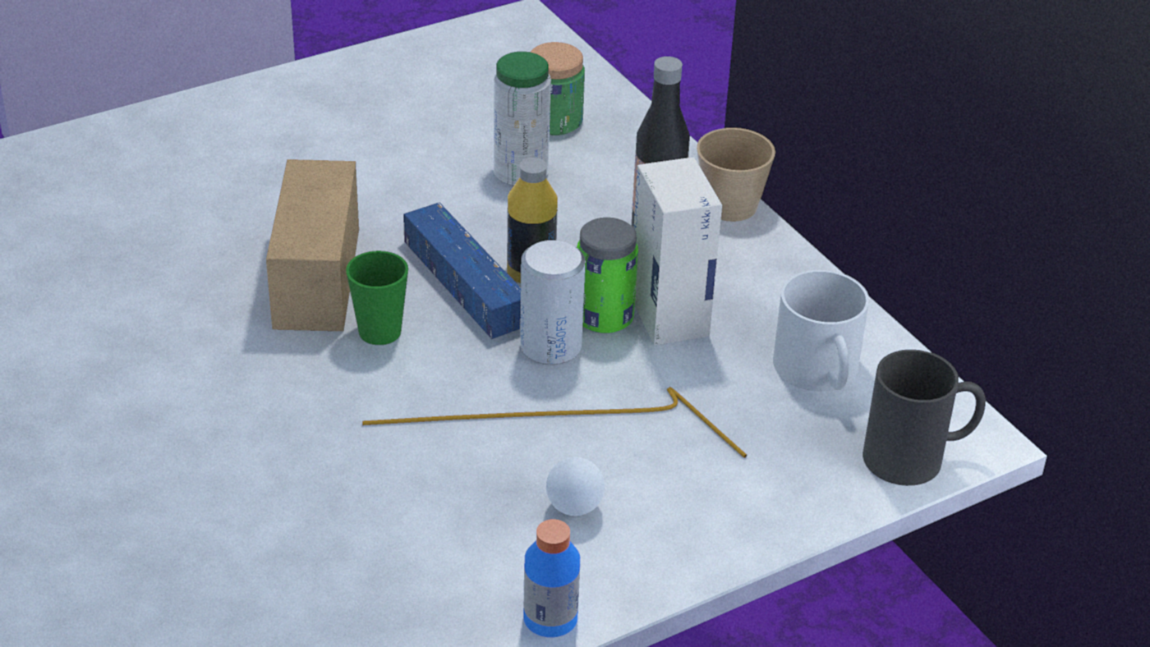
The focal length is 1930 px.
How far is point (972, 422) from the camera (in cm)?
193.9
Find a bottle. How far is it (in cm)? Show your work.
Pixel: (530, 213)
Edge pixels: (508, 220), (556, 220)
Span in pixels = 556 - 508 = 48 px
True span ≈ 5.3 cm
Distance = focal length × true span / span in pixels = 1930 × 5.3 / 48 = 213.1 cm
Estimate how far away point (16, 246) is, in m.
2.192
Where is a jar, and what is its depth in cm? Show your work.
Pixel: (520, 112)
Edge pixels: (494, 118), (549, 118)
Span in pixels = 549 - 494 = 55 px
True span ≈ 6.4 cm
Distance = focal length × true span / span in pixels = 1930 × 6.4 / 55 = 224.6 cm
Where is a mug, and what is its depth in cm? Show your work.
Pixel: (817, 342)
Edge pixels: (811, 390), (828, 271)
Span in pixels = √((828 - 811)² + (390 - 271)²) = 120 px
True span ≈ 13.0 cm
Distance = focal length × true span / span in pixels = 1930 × 13.0 / 120 = 209.1 cm
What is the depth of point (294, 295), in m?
2.060
